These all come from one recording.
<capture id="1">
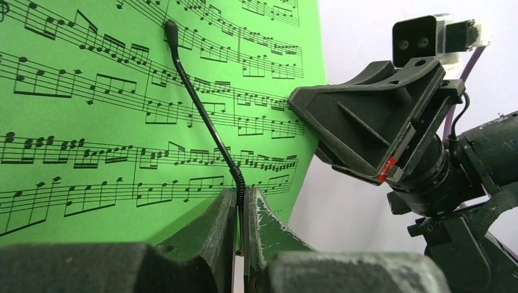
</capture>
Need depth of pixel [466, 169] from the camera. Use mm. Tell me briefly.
It's about 242 millimeters away.
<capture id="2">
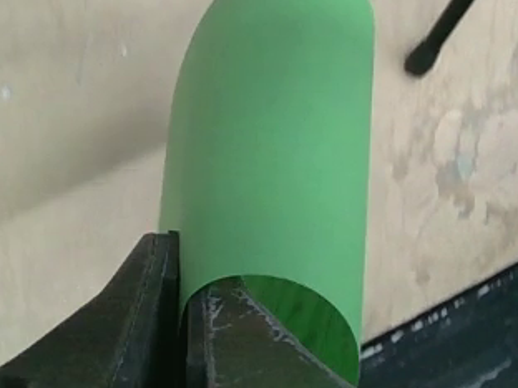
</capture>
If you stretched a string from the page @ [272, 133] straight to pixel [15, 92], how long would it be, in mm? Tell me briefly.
I get 276 millimeters.
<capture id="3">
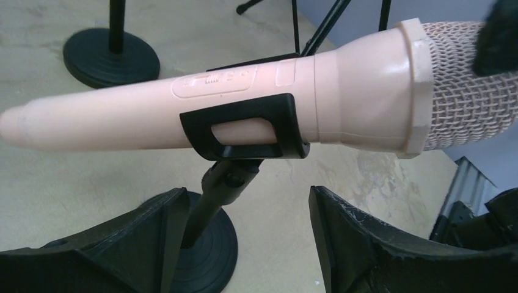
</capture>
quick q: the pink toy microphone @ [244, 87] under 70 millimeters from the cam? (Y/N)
N
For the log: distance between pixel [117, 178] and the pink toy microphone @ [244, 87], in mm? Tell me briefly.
Just about 227 millimeters.
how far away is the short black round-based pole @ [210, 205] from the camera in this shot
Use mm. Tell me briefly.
Roughly 167 millimeters from the viewpoint.
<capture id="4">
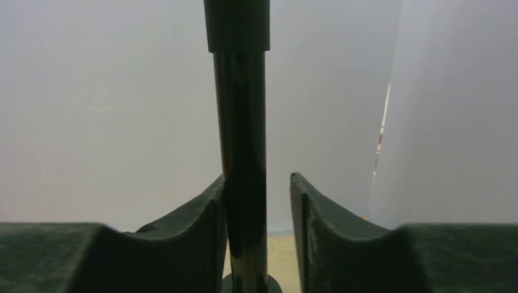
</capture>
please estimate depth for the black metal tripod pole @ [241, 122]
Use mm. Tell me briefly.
The black metal tripod pole @ [241, 122] sits about 101 millimeters away.
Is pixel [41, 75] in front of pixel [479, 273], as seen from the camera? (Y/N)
N
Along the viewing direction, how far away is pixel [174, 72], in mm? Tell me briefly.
The camera is 450 millimeters from pixel [174, 72].
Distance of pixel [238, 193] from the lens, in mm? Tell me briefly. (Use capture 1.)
133 millimeters or so.
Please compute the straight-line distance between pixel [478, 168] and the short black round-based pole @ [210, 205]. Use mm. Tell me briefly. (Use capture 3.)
The distance is about 731 millimeters.
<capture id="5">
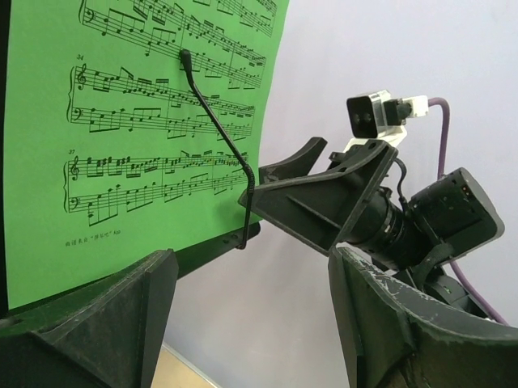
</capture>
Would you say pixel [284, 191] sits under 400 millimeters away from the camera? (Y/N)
Y
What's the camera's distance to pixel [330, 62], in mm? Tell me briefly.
Looks like 515 millimeters.
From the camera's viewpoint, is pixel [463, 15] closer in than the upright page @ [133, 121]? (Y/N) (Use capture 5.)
N
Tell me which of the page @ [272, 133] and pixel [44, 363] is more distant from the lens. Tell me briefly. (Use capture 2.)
The page @ [272, 133], I'd say.
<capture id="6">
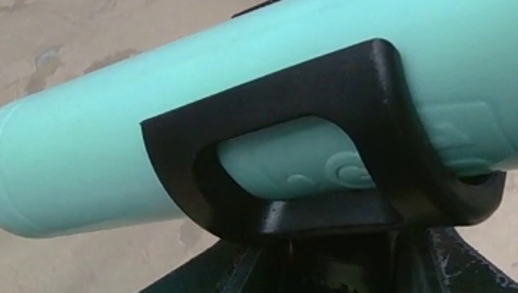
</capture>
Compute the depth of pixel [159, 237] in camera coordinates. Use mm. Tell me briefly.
Maybe 356 millimeters.
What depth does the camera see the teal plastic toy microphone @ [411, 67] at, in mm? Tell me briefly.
Approximately 75 millimeters.
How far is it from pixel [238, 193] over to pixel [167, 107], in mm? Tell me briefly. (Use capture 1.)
It comes to 61 millimeters.
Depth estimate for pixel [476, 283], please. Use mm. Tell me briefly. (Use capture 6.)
Estimated at 86 millimeters.
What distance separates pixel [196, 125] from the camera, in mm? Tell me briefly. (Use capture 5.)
I'd say 222 millimeters.
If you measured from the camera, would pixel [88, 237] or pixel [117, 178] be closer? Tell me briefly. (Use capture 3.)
The closer one is pixel [88, 237].
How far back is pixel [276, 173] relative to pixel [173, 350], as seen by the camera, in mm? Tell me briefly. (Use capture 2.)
Pixel [276, 173] sits 42 millimeters further back.
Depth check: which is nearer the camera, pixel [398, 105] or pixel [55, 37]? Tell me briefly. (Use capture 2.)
Pixel [55, 37], by the look of it.
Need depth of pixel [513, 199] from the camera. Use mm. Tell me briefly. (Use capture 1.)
It's 220 millimeters away.
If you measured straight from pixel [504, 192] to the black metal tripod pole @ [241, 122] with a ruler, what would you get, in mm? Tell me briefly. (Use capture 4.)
Estimated: 367 millimeters.
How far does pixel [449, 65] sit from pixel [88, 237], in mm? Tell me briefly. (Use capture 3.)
That's roughly 119 millimeters.
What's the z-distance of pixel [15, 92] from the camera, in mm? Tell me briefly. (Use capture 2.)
About 373 millimeters from the camera.
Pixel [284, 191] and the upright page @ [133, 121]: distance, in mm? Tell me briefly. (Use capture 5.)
~122 millimeters
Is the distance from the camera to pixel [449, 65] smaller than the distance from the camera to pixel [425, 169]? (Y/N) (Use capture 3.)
Y
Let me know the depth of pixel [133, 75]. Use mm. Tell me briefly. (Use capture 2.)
406 millimeters from the camera.
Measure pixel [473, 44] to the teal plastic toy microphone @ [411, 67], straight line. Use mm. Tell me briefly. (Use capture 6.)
The distance is about 8 millimeters.
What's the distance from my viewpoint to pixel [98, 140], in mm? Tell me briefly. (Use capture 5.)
Approximately 164 millimeters.
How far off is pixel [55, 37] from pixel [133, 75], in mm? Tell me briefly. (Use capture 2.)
That's roughly 50 millimeters.
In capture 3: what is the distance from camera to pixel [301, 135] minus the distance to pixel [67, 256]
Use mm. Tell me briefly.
It's 39 millimeters farther away.
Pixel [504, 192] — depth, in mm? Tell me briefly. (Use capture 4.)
Looks like 312 millimeters.
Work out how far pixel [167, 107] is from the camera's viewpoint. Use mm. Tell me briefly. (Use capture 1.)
It's 150 millimeters away.
